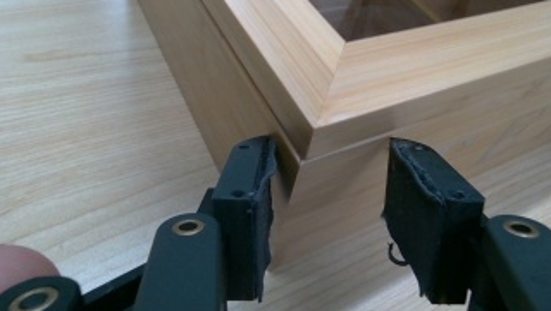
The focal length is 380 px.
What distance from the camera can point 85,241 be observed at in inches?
5.84

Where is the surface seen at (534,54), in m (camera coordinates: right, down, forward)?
(0.073, -0.029, 0.102)

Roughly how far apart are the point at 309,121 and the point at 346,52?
0.99 inches

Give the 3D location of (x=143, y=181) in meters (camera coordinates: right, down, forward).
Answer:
(-0.058, 0.011, 0.167)

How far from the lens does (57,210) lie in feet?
0.507

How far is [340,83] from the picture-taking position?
0.086 meters

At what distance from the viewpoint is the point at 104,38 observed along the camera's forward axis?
0.723 feet

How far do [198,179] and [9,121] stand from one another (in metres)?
0.093

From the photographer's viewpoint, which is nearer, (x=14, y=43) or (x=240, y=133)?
(x=240, y=133)

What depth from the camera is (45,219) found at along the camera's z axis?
152 mm

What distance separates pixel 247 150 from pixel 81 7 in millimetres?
204

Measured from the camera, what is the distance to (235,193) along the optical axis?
0.075 meters

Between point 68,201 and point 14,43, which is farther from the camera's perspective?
point 14,43

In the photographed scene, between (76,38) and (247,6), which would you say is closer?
(247,6)

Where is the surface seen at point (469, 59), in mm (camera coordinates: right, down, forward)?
(51, -26, 97)

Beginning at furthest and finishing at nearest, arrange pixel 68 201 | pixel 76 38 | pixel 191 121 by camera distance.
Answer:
1. pixel 76 38
2. pixel 191 121
3. pixel 68 201

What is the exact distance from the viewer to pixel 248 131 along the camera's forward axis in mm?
112

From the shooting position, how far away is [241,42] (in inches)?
3.80

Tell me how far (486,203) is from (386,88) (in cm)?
13.0

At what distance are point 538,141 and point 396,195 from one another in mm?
157

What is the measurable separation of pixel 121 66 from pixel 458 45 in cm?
17.4

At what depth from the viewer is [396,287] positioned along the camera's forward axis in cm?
15.1

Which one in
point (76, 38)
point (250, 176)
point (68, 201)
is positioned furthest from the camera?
point (76, 38)
